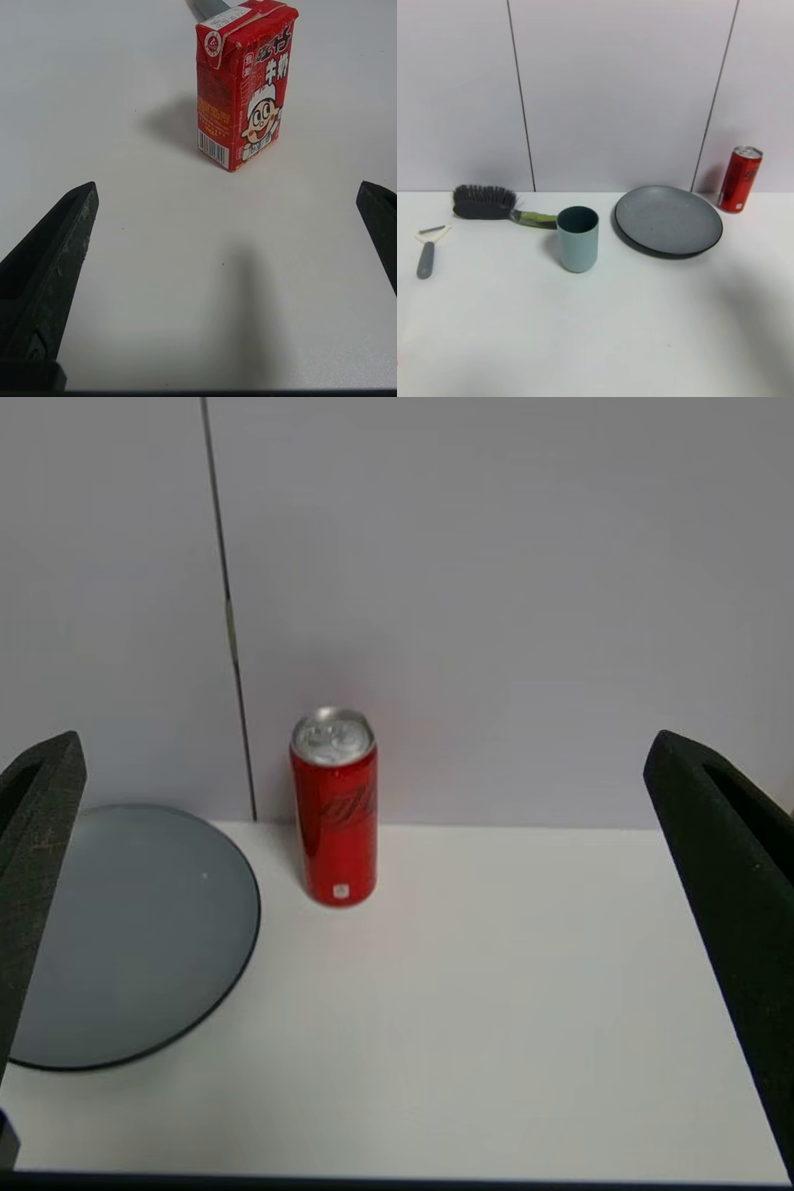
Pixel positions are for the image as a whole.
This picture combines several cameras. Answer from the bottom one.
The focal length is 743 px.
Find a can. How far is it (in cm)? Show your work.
Location: (335, 807)
Opposite edges: (296, 807), (377, 807)
Span in pixels = 377 − 296 = 81 px
Actual span ≈ 5.5 cm
Depth = focal length × actual span ÷ span in pixels = 743 × 5.5 ÷ 81 = 50.5 cm
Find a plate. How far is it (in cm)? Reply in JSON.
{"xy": [144, 930], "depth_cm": 55.1}
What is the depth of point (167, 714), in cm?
54.3
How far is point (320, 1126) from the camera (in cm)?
44.2
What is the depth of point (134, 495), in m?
0.425
